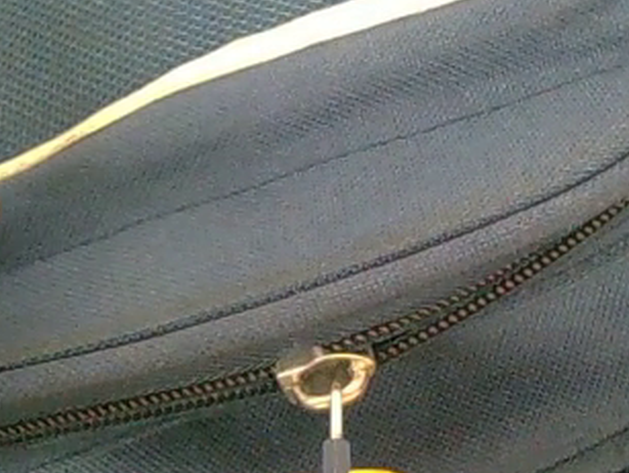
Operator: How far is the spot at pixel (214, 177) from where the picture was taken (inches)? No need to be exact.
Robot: 5 inches
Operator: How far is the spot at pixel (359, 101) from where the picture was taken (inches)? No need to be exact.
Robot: 5 inches
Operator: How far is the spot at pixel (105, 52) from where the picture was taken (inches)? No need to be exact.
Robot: 5 inches
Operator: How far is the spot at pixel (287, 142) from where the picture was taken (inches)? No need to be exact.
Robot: 5 inches
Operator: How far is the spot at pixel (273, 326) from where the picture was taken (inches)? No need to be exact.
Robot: 4 inches
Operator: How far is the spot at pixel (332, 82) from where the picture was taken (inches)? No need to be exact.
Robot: 5 inches
